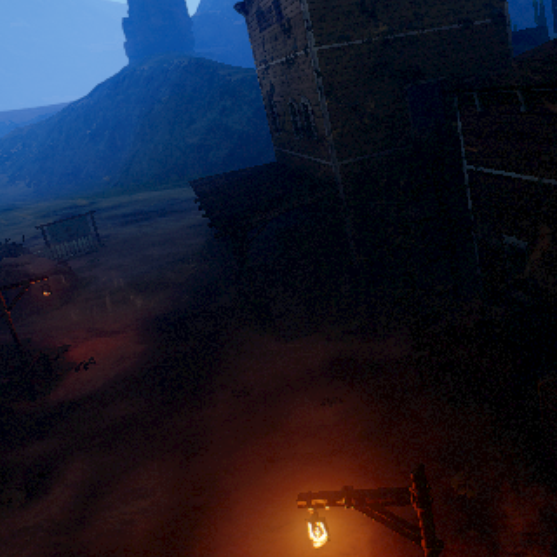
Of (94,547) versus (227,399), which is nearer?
(94,547)

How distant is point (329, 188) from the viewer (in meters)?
19.8

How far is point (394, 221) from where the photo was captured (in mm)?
16860

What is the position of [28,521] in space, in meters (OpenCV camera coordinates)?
(-5.18, 5.09, 13.84)

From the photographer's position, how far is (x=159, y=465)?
14.4 metres

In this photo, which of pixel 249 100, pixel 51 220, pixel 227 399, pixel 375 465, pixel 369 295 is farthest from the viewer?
pixel 249 100

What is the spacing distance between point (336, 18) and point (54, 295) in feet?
63.3

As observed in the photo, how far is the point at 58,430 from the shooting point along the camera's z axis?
1728 centimetres

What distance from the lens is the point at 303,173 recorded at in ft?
78.5

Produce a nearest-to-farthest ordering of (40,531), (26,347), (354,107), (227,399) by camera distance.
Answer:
1. (40,531)
2. (227,399)
3. (354,107)
4. (26,347)

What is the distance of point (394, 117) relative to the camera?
19.5 m

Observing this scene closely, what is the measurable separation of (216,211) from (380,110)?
7541 millimetres

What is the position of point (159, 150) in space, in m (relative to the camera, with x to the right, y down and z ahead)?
(-13.12, -14.86, 65.44)

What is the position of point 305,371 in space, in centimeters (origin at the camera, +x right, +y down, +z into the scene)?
(89, 262, 1665)

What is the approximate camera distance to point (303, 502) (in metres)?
7.35

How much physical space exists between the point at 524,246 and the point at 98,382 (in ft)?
45.7

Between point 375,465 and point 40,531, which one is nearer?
point 375,465

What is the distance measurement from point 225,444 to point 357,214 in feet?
31.2

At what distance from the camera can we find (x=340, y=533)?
35.5 feet

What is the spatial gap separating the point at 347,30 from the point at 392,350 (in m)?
10.9

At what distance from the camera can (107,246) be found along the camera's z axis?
38642 millimetres

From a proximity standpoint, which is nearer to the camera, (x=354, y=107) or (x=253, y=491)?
(x=253, y=491)

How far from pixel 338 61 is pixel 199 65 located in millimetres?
56005
